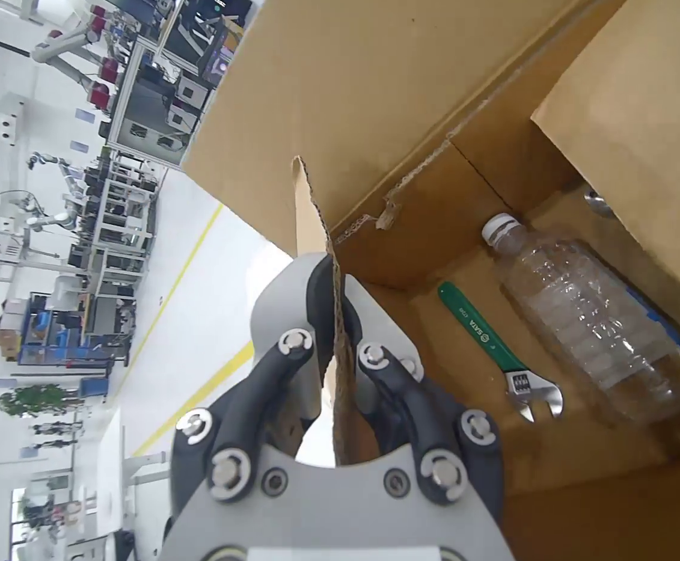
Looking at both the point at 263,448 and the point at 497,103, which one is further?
the point at 497,103

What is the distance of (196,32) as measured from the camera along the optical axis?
2339 millimetres

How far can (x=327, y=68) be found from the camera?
17.0 cm

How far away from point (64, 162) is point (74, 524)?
15.985ft

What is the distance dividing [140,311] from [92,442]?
3341 mm

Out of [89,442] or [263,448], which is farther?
[89,442]

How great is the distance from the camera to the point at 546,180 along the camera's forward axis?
9.37 inches

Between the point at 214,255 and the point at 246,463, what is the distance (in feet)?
8.88

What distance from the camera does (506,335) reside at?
27.5 centimetres

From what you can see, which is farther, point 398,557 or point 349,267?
point 349,267

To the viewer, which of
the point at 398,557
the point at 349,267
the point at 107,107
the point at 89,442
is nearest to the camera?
the point at 398,557

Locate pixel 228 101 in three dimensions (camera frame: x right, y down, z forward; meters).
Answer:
(-0.076, -0.122, 0.190)

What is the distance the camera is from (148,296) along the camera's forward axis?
157.50 inches

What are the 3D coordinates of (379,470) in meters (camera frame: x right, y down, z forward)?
(0.009, 0.041, 0.061)

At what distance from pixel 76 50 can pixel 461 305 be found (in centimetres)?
442.5

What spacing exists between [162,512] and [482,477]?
11.954 feet

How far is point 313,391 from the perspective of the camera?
9.4cm

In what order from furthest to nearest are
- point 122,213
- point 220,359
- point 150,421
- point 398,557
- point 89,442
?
point 89,442 > point 122,213 > point 150,421 > point 220,359 > point 398,557

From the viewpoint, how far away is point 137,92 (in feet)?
9.24

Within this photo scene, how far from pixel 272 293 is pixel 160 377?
3.71 m

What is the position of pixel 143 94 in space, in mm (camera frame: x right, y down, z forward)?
(-2055, -1940, 2852)

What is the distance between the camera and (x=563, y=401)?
23.5 centimetres

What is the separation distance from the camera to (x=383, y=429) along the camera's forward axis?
8.3 cm
